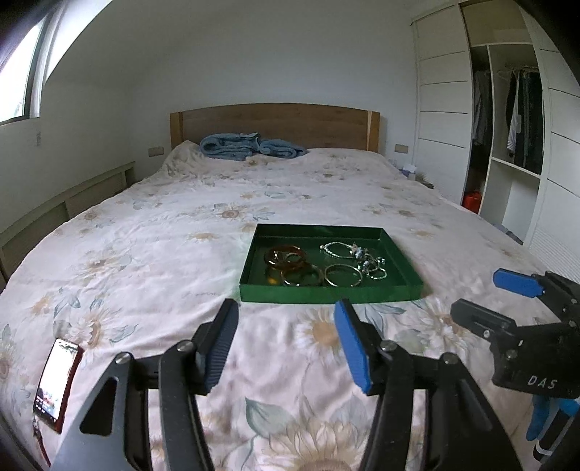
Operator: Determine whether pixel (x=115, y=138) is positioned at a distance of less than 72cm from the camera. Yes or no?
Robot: no
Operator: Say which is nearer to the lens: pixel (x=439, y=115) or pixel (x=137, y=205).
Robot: pixel (x=137, y=205)
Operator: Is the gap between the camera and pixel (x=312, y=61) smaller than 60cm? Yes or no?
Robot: no
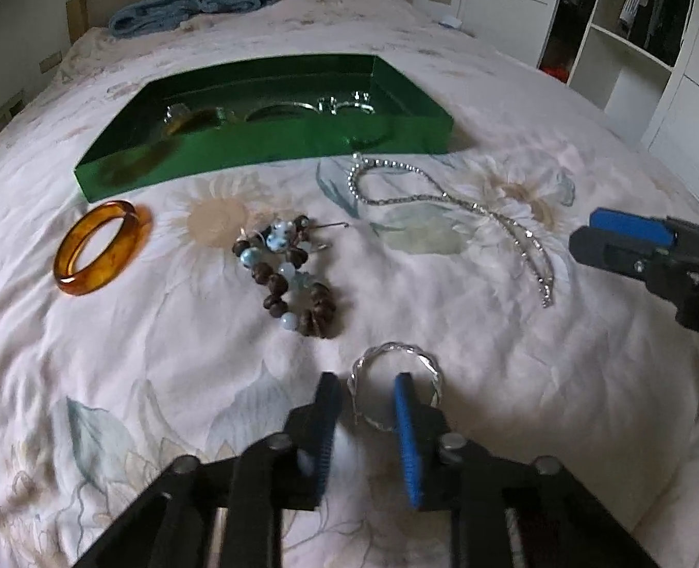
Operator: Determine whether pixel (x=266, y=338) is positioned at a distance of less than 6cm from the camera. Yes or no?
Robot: no
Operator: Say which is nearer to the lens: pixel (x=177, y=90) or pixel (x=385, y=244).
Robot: pixel (x=385, y=244)
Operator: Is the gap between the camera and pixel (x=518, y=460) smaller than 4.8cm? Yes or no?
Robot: no
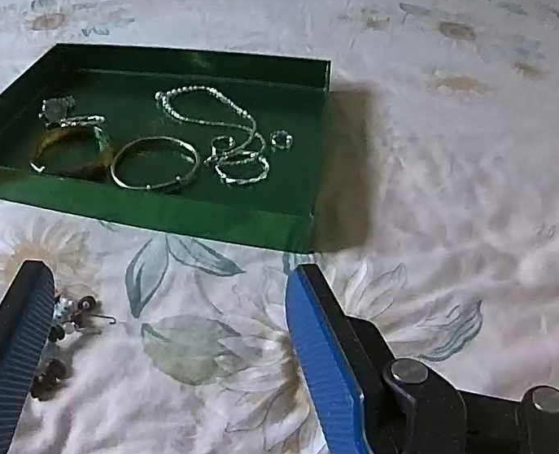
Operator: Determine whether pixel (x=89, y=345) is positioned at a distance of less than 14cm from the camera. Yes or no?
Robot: no
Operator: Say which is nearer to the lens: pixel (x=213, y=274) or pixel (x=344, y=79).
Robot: pixel (x=213, y=274)
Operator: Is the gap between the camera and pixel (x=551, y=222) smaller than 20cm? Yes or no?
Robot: no
